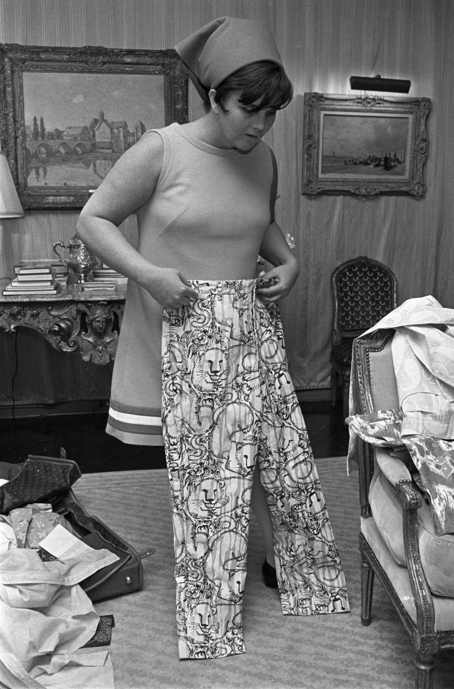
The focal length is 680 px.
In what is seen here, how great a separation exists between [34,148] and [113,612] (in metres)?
3.42

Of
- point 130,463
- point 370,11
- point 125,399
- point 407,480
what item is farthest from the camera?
point 370,11

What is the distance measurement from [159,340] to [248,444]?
485mm

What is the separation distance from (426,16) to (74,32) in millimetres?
2654

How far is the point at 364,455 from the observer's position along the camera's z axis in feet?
8.06

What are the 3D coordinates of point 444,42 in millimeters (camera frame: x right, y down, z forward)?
(1683, -2334, 5227)

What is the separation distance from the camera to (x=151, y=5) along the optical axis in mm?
4816

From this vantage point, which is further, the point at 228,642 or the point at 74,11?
the point at 74,11

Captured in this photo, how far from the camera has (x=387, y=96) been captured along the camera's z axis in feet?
17.2

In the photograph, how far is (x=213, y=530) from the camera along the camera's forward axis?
2352 millimetres

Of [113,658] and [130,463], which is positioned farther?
[130,463]

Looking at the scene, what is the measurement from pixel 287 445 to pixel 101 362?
2076mm

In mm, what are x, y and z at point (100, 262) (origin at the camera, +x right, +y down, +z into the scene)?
(-888, -575, 4766)

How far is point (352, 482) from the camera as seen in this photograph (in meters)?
3.82

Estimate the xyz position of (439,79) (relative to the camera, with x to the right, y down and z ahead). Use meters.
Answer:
(1.65, -2.07, 5.27)

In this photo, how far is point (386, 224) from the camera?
547 cm

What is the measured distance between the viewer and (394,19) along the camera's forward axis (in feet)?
16.9

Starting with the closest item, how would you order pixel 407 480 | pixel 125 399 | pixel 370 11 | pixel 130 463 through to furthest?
pixel 407 480
pixel 125 399
pixel 130 463
pixel 370 11

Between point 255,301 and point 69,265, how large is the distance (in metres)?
2.39

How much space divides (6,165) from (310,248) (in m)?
2.36

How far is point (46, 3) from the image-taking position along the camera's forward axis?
15.4 feet

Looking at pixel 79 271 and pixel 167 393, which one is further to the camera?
pixel 79 271

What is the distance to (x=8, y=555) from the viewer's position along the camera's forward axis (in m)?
2.50
